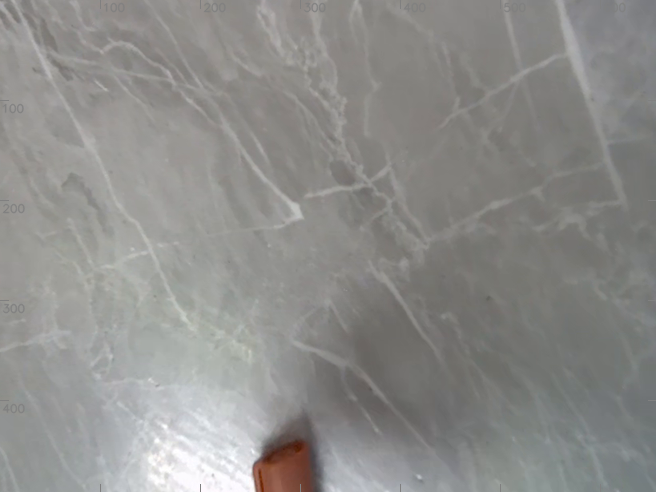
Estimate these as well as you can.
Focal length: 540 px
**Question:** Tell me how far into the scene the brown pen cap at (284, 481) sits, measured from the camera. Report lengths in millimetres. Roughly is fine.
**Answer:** Somewhere near 123 millimetres.

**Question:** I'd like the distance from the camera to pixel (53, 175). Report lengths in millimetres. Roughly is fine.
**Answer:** It's 127 millimetres away.

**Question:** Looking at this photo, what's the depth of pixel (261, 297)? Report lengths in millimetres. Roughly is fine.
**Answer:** Its depth is about 126 millimetres.

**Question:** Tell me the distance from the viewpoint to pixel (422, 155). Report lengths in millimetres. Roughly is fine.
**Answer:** Pixel (422, 155) sits about 121 millimetres away.

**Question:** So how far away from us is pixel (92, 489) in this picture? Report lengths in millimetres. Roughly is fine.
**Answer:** Maybe 133 millimetres.

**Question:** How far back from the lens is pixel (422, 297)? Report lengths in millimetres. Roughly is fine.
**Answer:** Maybe 123 millimetres.

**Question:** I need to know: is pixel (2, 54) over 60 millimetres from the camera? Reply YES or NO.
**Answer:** YES.

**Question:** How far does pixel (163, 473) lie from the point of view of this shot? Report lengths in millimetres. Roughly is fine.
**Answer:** About 132 millimetres from the camera.

